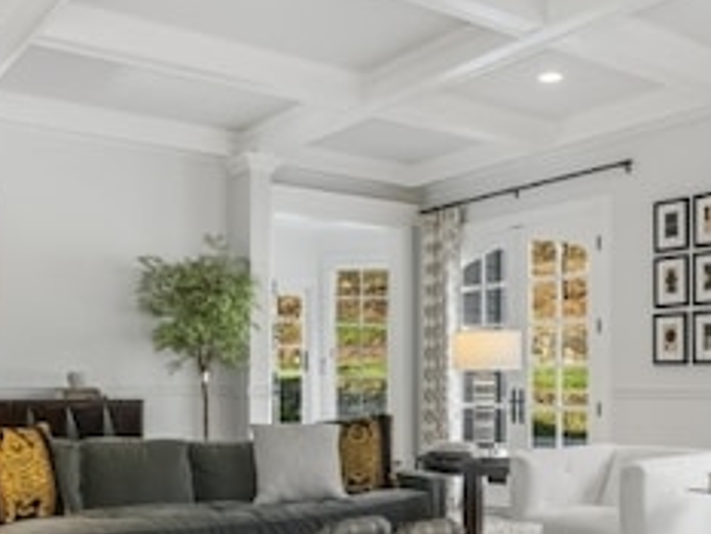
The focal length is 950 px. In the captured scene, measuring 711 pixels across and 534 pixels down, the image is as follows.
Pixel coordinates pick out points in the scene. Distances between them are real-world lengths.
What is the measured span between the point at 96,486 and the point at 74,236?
266cm

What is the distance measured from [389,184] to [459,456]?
2975 millimetres

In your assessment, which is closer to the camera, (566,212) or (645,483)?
(645,483)

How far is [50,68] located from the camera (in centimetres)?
587

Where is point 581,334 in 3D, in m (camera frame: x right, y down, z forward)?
(1.59, 0.49, 6.57)

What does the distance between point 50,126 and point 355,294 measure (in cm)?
373

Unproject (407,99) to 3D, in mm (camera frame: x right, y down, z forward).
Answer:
(314, -951, 5711)

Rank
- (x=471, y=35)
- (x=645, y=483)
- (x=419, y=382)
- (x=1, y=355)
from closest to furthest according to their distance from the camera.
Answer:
(x=645, y=483) → (x=471, y=35) → (x=1, y=355) → (x=419, y=382)

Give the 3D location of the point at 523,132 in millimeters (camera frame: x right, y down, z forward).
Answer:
(1175, -901, 6715)

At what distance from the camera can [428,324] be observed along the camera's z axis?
25.5ft

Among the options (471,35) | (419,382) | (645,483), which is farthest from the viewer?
(419,382)

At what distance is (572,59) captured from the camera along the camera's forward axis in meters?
5.53

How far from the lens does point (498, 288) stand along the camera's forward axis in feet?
24.1

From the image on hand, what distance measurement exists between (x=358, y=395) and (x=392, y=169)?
253 centimetres

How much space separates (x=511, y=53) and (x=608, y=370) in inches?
95.1

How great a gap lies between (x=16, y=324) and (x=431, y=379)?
3.18 meters

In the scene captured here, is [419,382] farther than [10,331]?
Yes

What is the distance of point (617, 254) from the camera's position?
6.29 m

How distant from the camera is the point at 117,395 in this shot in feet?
22.0

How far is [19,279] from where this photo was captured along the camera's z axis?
21.1 feet

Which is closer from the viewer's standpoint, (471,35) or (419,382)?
(471,35)

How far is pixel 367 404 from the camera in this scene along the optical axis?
9.39m

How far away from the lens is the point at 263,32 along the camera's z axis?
5179 millimetres
